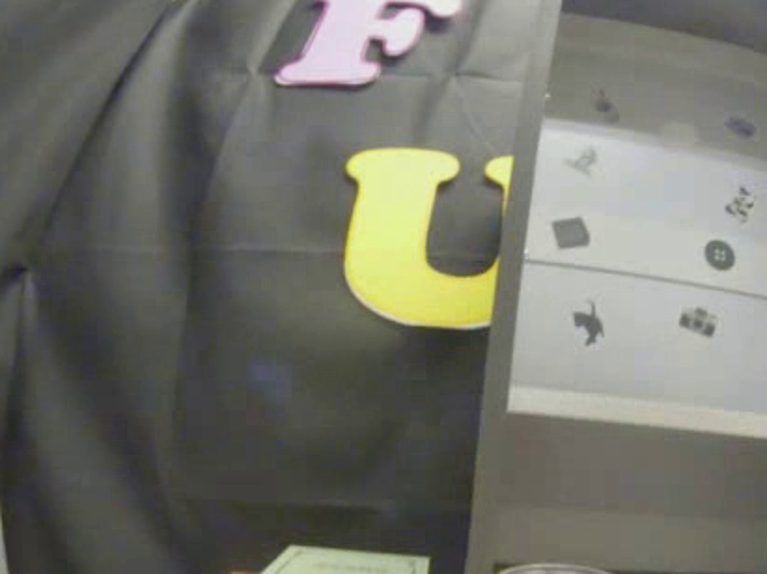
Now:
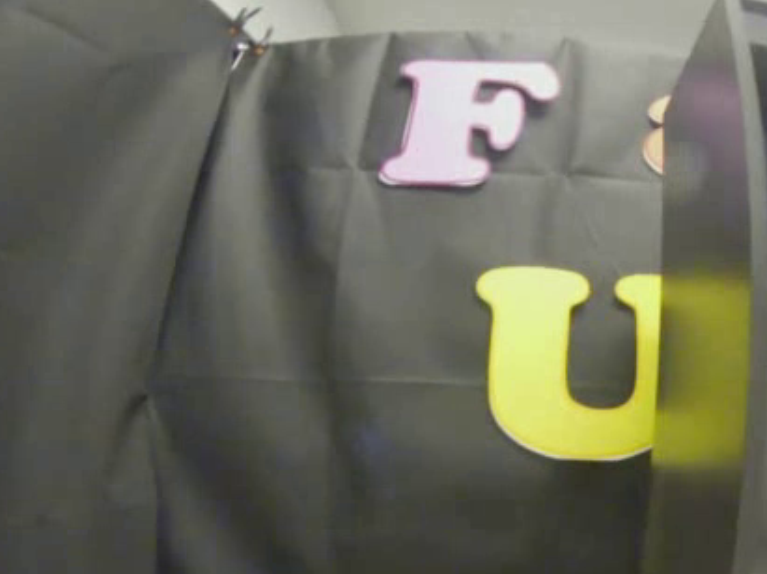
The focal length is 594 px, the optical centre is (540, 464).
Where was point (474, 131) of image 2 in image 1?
[372, 41]
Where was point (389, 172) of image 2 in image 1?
[284, 74]
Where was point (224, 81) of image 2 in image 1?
[160, 10]
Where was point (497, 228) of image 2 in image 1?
[379, 119]
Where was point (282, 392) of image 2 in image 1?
[149, 264]
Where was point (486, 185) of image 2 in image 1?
[374, 84]
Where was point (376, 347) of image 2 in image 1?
[241, 221]
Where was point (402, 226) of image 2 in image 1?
[287, 118]
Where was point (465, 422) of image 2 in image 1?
[319, 288]
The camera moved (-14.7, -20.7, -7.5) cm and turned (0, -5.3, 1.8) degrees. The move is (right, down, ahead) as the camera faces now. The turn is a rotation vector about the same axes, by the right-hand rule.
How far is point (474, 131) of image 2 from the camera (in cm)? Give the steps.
Same point in image 1: (372, 41)
Lens distortion: too large to triangulate
Estimated depth ≈ 91.3 cm
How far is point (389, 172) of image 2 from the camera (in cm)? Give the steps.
Same point in image 1: (284, 74)
Lens distortion: too large to triangulate
Estimated depth ≈ 88.4 cm
